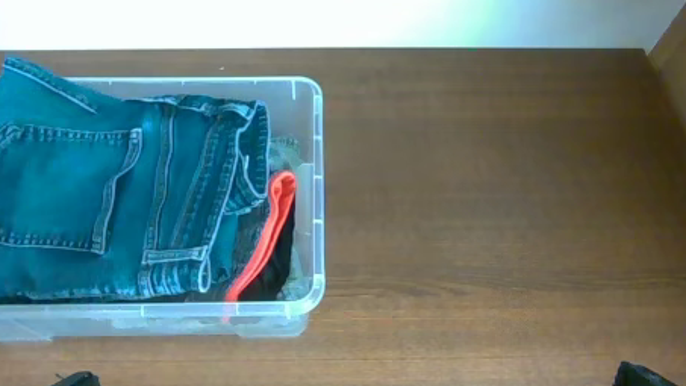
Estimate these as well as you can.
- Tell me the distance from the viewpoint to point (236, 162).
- It's 49.6 cm away.
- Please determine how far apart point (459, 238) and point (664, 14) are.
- ~51.6 cm
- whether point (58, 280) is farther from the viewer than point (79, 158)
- no
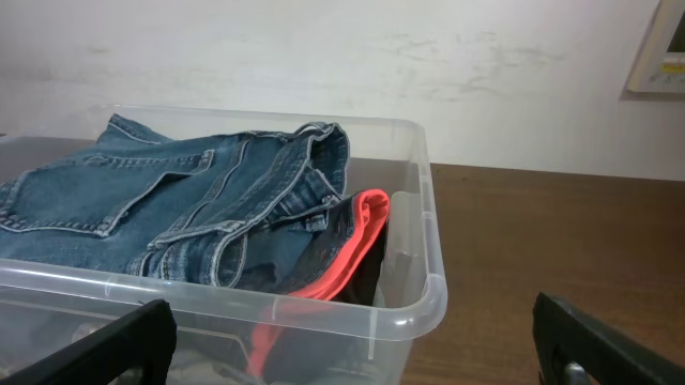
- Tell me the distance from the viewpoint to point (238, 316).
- It's 14.4 cm away.
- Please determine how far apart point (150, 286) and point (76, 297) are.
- ~4.1 cm
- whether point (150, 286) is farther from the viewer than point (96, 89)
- no
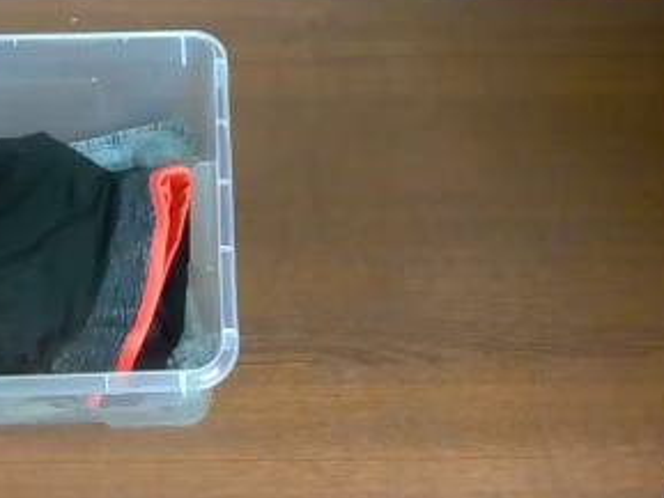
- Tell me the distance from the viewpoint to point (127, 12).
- It's 73.9 cm away.
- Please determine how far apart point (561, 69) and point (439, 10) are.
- ~13.7 cm
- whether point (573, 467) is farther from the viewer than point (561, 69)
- no
